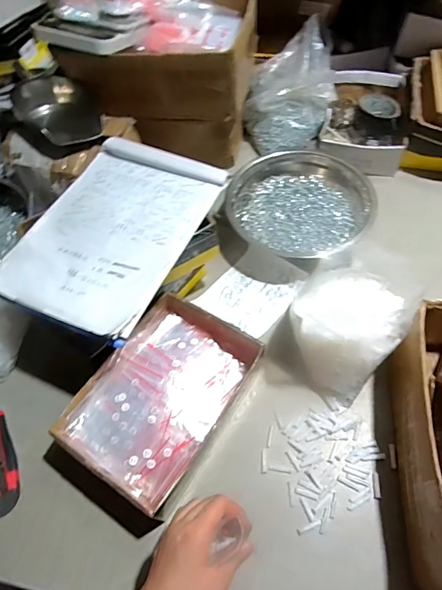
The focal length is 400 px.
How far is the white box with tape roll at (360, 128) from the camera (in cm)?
82.9
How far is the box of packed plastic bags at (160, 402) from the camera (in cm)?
55.6
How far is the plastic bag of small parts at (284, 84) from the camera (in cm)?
82.2
